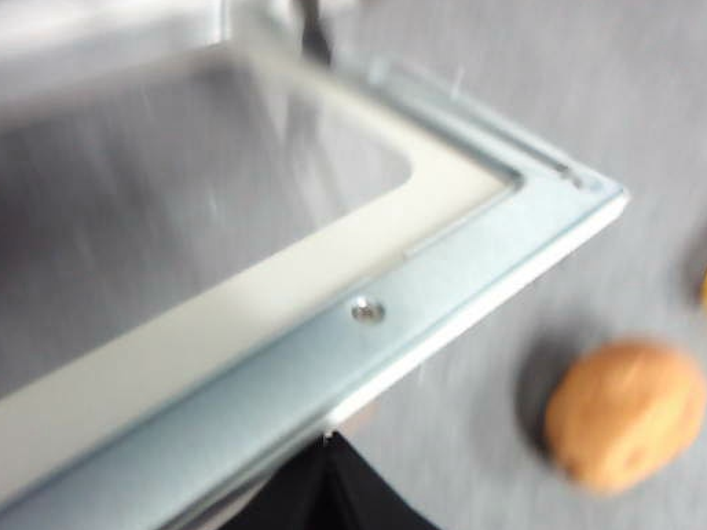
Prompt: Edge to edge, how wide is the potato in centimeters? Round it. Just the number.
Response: 8

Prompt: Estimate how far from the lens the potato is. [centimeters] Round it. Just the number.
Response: 28

